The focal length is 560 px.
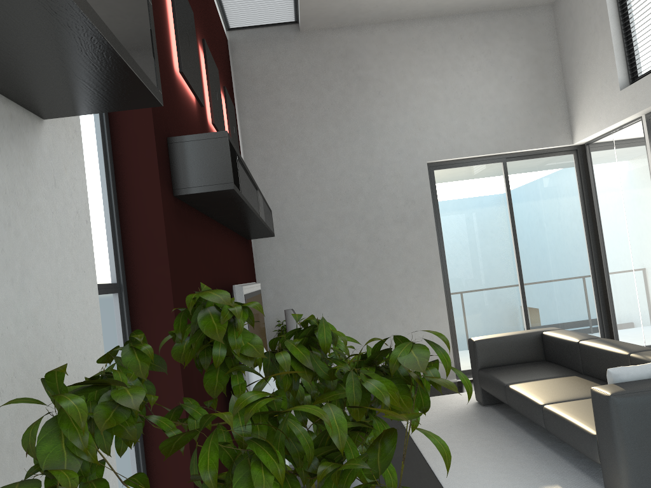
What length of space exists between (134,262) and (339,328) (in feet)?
14.6

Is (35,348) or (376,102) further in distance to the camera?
(376,102)

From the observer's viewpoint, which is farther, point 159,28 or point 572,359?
point 572,359

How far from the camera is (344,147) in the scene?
6926mm

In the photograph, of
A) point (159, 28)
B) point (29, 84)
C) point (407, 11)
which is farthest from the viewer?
point (407, 11)

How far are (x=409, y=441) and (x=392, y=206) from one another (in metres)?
3.03

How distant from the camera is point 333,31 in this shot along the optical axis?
700 cm

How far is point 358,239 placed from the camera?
687 centimetres

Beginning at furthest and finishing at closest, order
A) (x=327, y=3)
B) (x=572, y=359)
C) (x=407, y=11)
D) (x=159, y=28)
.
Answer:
(x=407, y=11) > (x=327, y=3) > (x=572, y=359) > (x=159, y=28)

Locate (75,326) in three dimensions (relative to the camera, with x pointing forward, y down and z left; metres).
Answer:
(1.48, 0.22, 0.65)

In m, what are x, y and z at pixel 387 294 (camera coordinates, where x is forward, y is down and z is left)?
(6.84, 0.61, -0.75)

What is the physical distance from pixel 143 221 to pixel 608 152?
5.81m

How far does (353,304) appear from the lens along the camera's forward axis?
682cm

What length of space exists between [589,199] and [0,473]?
7265 mm

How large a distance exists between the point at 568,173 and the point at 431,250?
2024mm

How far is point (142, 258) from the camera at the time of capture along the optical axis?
2566 millimetres

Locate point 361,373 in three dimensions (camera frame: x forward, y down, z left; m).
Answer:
(0.83, 0.19, -0.05)

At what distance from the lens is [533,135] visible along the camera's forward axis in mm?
7009

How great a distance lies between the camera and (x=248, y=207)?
3625mm

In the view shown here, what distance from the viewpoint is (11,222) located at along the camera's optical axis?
1.22 m

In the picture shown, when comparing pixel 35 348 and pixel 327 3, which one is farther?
pixel 327 3

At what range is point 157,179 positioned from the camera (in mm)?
2587

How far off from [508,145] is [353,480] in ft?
22.8
